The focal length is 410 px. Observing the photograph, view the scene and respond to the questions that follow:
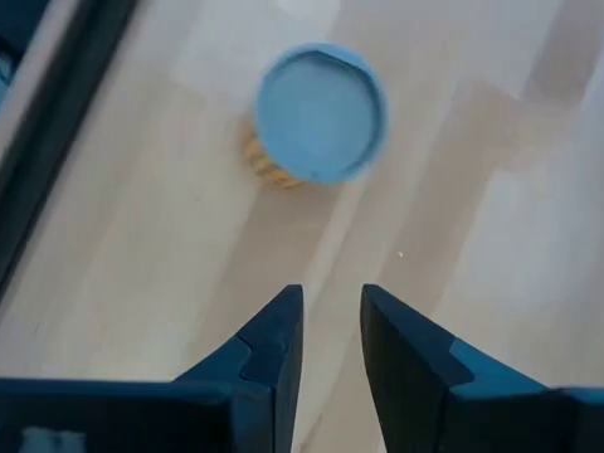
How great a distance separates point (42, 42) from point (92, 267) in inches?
4.64

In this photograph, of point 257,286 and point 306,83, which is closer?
point 306,83

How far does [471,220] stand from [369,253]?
0.258 feet

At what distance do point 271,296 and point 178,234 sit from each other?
0.216ft

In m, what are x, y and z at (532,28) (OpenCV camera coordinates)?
(0.163, -0.140, 0.291)

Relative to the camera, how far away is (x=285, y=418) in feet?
0.216

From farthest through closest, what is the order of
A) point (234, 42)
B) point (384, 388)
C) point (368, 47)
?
point (368, 47)
point (234, 42)
point (384, 388)

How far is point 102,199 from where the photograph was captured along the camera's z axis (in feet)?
0.717

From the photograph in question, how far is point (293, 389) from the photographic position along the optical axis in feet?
0.249

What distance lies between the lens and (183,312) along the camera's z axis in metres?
0.232

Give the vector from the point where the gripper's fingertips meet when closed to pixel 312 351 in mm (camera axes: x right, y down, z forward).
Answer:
(-1, 58, 145)

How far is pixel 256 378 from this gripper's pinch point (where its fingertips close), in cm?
5.3

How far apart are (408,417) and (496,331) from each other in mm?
252

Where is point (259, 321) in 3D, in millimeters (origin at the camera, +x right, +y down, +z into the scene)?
(-8, 19, 80)

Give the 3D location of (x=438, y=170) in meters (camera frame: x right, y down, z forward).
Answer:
(0.091, -0.037, 0.274)

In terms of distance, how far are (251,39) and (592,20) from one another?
0.256m

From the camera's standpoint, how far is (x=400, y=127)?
26.6 cm

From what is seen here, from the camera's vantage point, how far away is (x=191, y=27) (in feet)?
0.751

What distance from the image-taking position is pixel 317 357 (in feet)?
0.837

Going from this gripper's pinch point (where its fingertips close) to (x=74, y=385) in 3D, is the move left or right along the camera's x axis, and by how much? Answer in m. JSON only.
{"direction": "left", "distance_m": 0.027}

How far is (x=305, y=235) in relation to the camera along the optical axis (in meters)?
0.251

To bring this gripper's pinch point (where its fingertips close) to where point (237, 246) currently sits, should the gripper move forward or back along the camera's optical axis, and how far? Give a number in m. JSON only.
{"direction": "forward", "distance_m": 0.130}

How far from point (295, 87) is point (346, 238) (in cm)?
10.3

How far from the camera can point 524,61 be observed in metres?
0.290

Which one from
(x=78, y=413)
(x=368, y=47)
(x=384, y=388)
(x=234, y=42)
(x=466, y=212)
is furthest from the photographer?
(x=466, y=212)

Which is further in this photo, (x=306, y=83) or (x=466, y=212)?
(x=466, y=212)
